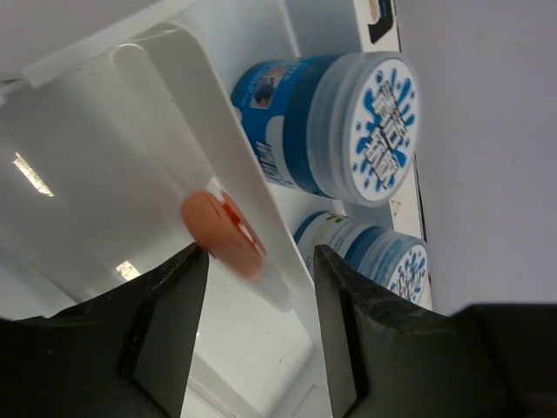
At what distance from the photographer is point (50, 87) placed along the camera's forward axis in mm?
113

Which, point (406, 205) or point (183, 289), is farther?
point (406, 205)

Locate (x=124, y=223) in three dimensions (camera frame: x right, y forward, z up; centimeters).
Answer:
(-6.1, 14.1, -0.5)

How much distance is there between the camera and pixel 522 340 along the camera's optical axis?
32 millimetres

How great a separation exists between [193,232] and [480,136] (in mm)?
300

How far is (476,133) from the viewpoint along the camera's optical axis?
31.6 centimetres

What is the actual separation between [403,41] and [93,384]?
1.102 feet

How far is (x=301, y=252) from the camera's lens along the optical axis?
8.67 inches

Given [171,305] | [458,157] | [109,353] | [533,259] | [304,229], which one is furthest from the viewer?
[533,259]

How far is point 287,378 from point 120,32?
25.0 cm

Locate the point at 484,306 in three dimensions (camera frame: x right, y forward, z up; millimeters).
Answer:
(23, 37, -10)

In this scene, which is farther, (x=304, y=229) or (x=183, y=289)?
(x=304, y=229)

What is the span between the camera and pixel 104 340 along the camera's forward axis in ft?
0.20

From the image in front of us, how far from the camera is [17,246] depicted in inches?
4.54

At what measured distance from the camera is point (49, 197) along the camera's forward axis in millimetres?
119

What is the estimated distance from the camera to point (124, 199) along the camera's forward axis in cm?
13.8

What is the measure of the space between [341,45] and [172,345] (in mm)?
154

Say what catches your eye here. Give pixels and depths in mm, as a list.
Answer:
- orange eraser (222, 236): 130 mm
